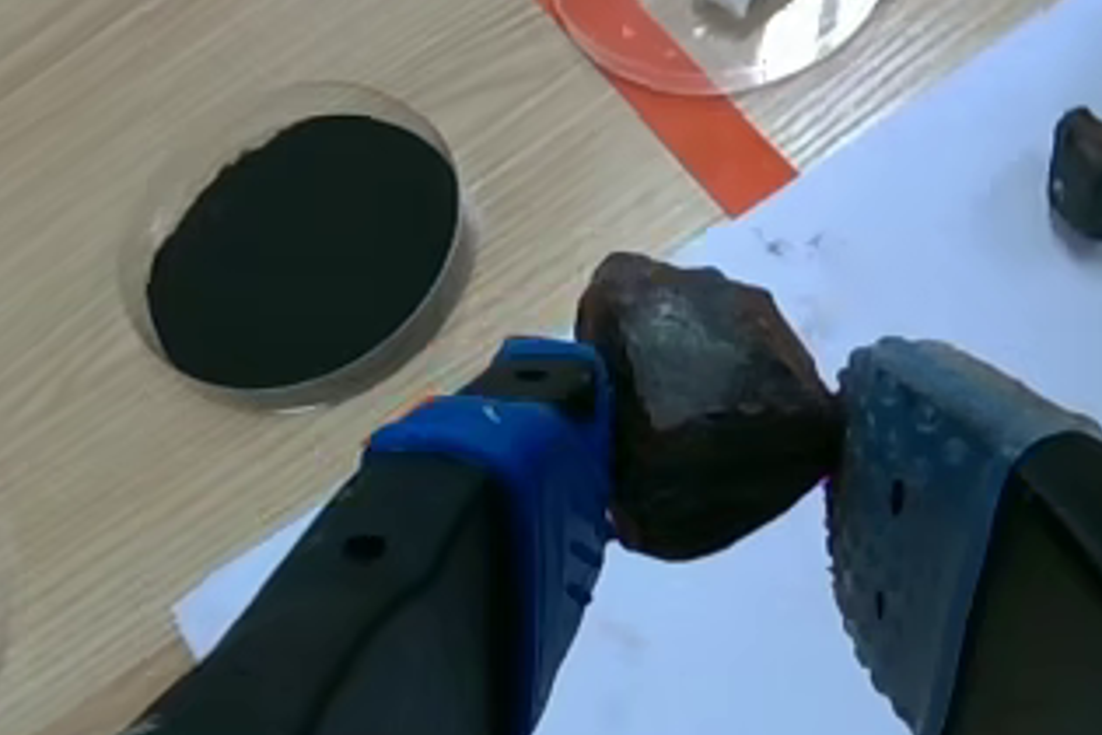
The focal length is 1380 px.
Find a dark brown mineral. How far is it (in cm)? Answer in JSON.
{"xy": [697, 400], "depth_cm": 13.6}
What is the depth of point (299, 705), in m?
0.085
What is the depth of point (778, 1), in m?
0.353
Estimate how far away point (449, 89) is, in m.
0.362
